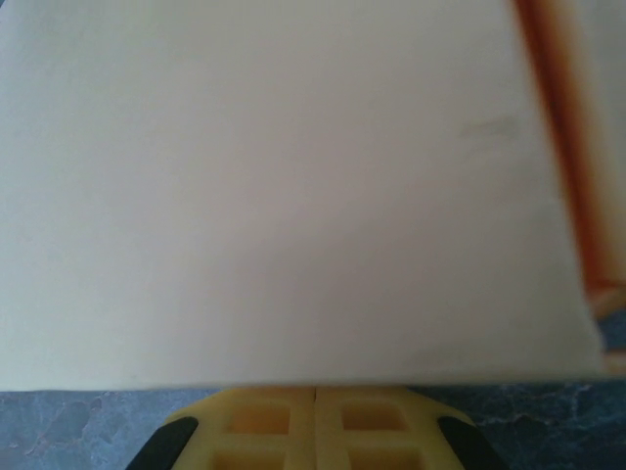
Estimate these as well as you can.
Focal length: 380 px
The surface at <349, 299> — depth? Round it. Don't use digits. Three inches
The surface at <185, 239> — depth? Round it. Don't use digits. Four inches
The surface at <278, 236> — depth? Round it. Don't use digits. Four inches
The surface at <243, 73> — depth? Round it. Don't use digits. Four inches
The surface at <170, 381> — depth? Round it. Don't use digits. Four inches
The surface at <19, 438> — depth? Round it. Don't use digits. Eight inches
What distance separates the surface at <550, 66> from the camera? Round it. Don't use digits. Three inches
